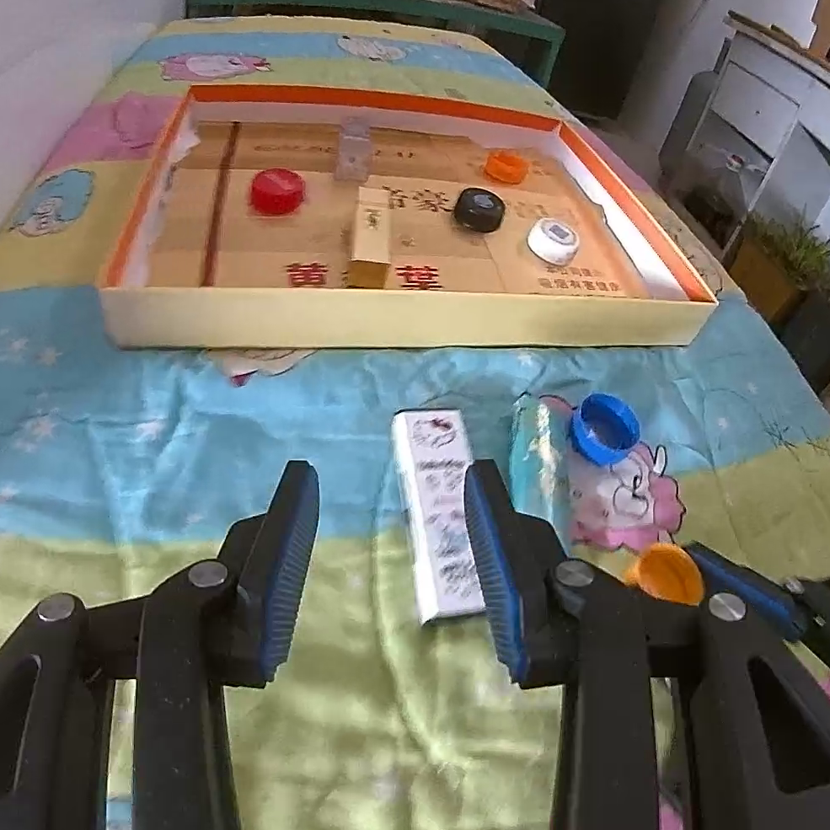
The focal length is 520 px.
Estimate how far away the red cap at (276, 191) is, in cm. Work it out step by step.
Actual size: about 2.9 cm
Opposite edges: (249, 191), (304, 191)
Size in the image = 304 - 249 = 55 px
Distance from the camera = focal length * actual size / size in the image = 520 * 2.9 / 55 = 27.4 cm
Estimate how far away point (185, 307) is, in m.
0.18
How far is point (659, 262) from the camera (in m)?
0.29
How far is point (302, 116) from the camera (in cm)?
35.4
